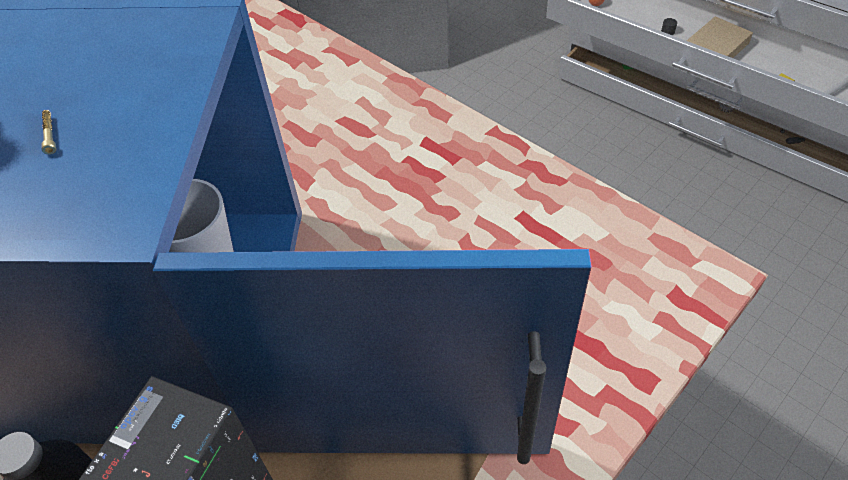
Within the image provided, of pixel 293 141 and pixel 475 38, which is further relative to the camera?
pixel 475 38

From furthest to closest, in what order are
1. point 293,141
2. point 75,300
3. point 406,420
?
1. point 293,141
2. point 406,420
3. point 75,300

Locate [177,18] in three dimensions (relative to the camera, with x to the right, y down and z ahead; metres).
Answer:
(-0.206, -0.185, 0.615)

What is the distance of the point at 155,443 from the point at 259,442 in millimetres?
201

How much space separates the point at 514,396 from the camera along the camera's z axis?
574mm

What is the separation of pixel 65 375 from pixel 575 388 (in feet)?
1.472

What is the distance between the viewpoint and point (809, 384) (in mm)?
1383

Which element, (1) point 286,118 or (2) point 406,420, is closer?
(2) point 406,420

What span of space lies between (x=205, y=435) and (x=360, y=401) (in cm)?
15.0

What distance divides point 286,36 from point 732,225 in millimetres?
1076

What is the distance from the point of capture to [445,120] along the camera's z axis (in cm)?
94.7

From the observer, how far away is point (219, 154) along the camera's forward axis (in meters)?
0.763

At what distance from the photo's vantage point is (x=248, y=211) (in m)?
0.834

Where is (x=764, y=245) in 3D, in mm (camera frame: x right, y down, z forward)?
(737, 12, 1588)

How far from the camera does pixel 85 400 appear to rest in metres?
0.617

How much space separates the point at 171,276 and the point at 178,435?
0.102 meters

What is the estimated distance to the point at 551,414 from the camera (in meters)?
0.598

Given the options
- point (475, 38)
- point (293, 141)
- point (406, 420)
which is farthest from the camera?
point (475, 38)

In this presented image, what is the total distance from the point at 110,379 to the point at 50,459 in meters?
0.074

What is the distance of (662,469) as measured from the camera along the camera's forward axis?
1.296m

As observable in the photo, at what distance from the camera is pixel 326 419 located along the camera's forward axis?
0.615 metres

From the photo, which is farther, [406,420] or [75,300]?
[406,420]

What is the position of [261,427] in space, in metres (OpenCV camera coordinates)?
(-0.140, 0.161, 0.631)
